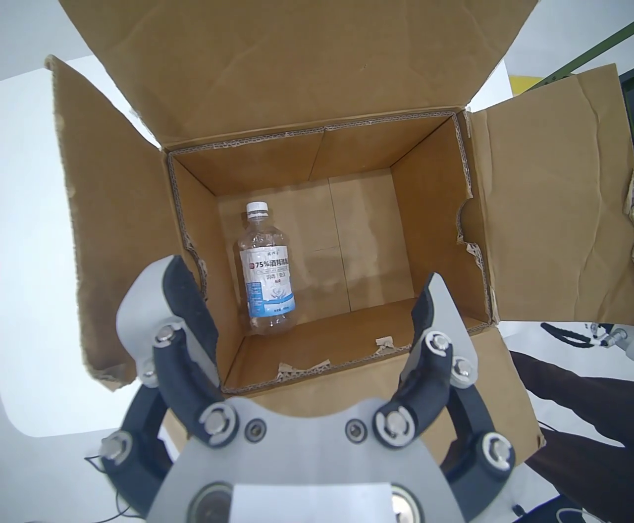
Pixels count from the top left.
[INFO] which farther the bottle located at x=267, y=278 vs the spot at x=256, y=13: the bottle located at x=267, y=278
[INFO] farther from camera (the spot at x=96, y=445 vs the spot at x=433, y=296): the spot at x=96, y=445
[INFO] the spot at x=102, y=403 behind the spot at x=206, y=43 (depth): 0.219 meters
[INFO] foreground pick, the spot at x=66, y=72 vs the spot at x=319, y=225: the spot at x=66, y=72
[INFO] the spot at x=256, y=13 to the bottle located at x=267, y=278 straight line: 0.249 meters
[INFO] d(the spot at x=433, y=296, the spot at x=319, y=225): 0.291 meters
